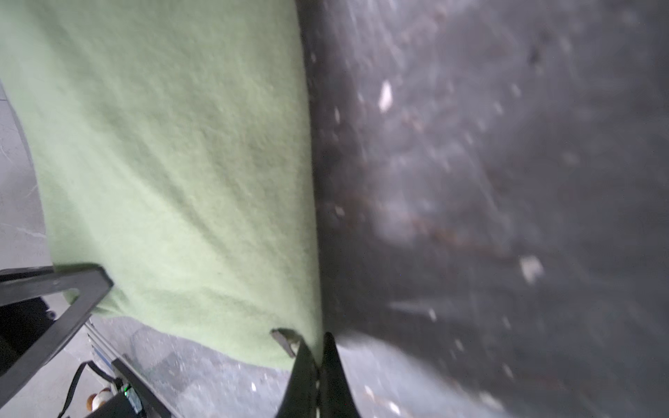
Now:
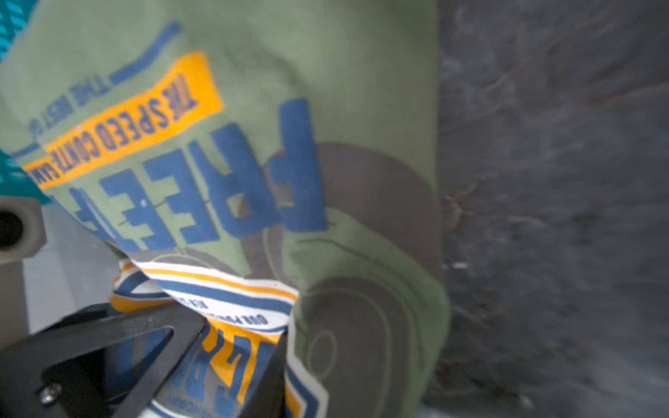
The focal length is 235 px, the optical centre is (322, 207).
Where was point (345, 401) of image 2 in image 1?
moved
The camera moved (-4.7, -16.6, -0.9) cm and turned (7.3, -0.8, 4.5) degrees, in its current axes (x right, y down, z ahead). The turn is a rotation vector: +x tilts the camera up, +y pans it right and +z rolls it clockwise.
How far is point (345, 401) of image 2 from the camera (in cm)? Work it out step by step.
Match in image 1: it moved, so can't triangulate
Depth by eye ≈ 5.6 cm
